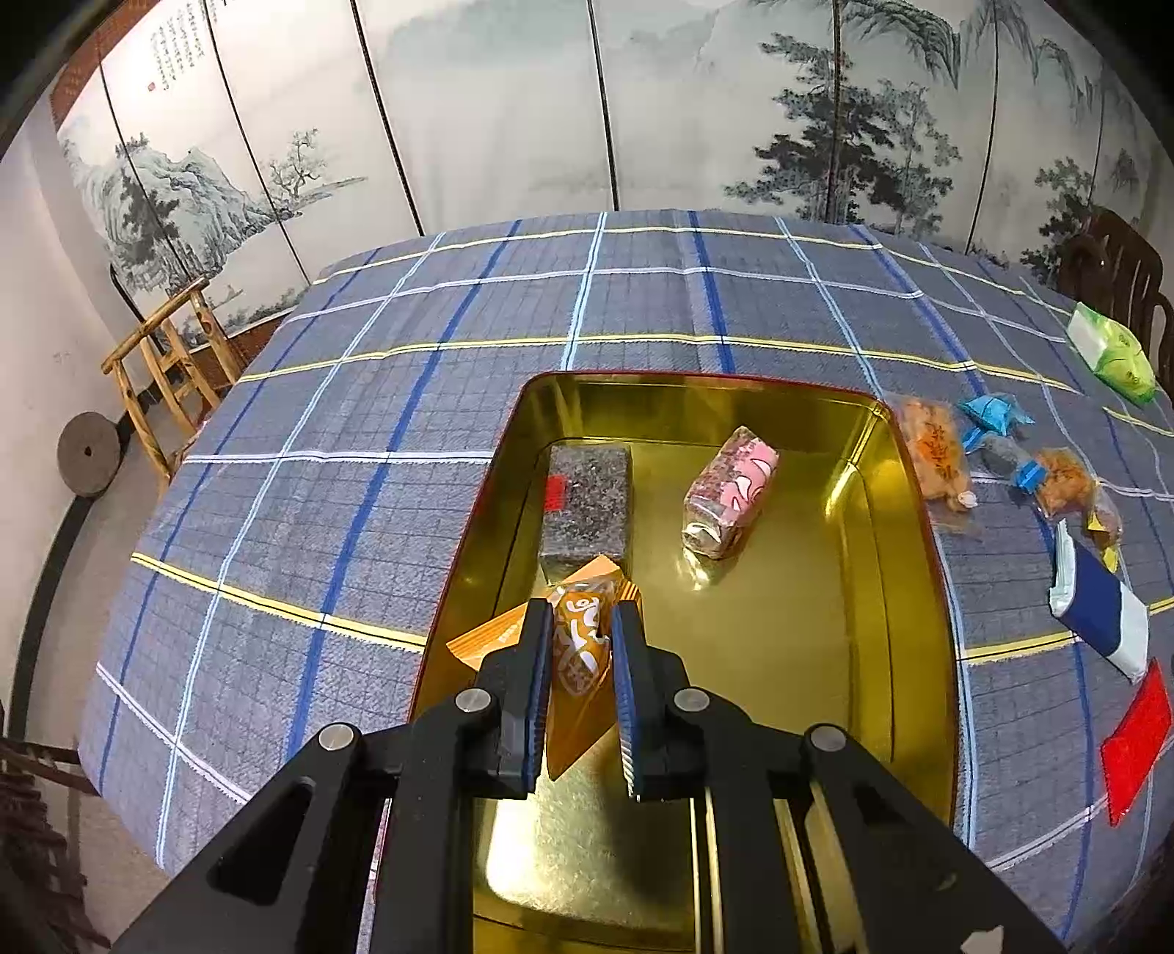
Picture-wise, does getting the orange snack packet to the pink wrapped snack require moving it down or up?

up

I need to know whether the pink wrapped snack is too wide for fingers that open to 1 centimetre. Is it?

yes

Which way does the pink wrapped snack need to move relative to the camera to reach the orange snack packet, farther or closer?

closer

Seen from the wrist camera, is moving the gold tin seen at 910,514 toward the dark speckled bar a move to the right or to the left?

left

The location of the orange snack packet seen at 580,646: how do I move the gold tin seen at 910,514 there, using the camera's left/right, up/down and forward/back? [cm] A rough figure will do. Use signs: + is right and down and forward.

[-13, 3, -4]

